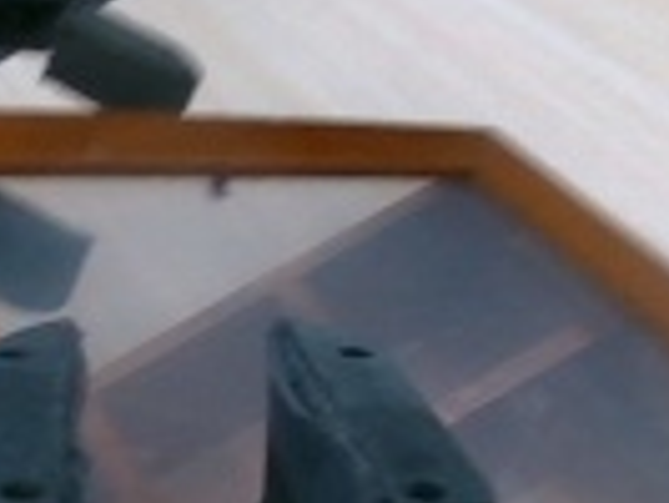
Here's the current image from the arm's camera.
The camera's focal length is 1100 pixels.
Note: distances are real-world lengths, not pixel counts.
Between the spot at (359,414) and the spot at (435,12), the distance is 39 cm.
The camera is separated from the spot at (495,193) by 30 cm.
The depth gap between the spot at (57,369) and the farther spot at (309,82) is 36 cm.
